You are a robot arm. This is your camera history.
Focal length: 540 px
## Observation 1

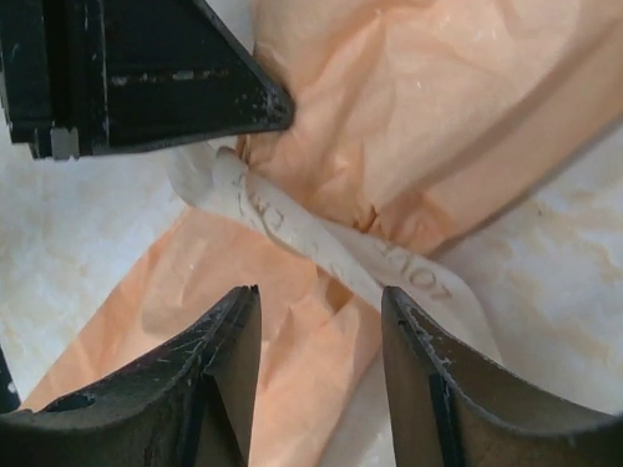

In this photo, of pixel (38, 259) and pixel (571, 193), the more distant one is pixel (38, 259).
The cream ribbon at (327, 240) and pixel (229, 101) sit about 6.1 cm from each other.
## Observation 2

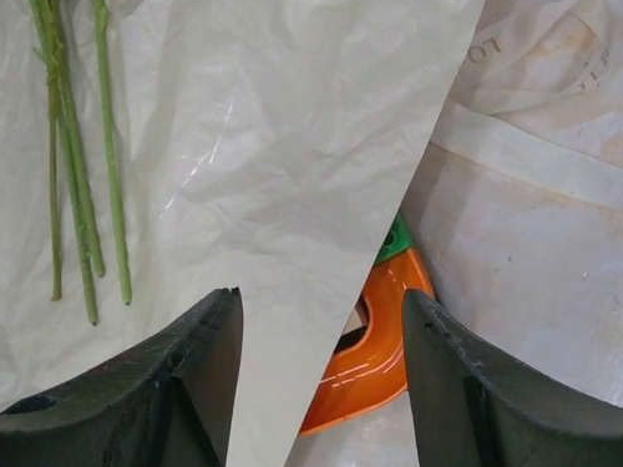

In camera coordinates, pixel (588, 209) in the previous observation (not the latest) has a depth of 20.9 cm.
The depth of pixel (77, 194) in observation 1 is 31.1 cm.
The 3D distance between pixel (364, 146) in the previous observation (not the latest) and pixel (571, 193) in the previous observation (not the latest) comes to 9.2 cm.
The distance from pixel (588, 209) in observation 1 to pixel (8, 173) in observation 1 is 32.4 cm.
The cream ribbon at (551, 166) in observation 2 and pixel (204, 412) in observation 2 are 22.2 cm apart.
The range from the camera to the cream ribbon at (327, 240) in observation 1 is 18.1 cm.
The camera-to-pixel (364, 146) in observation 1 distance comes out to 18.3 cm.
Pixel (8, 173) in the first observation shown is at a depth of 33.6 cm.
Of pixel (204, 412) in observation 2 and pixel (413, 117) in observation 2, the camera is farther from pixel (413, 117) in observation 2.
